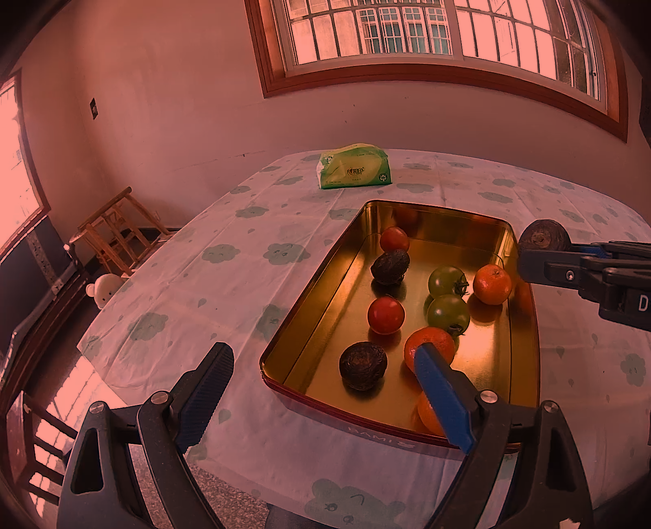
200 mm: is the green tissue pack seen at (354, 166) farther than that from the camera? yes
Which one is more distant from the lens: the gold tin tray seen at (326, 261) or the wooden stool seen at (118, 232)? the wooden stool
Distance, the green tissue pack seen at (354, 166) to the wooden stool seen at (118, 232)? 1202 mm
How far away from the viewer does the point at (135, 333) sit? 243 mm
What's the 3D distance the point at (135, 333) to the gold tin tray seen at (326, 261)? 254 mm
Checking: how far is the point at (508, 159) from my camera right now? 636 mm
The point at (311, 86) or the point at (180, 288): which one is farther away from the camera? the point at (311, 86)
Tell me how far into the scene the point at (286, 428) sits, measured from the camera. 156 mm
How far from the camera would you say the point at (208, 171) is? 1193 mm
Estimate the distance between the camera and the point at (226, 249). 349 mm
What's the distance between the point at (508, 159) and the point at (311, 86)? 767 mm
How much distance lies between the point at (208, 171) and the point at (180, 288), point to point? 1169 mm
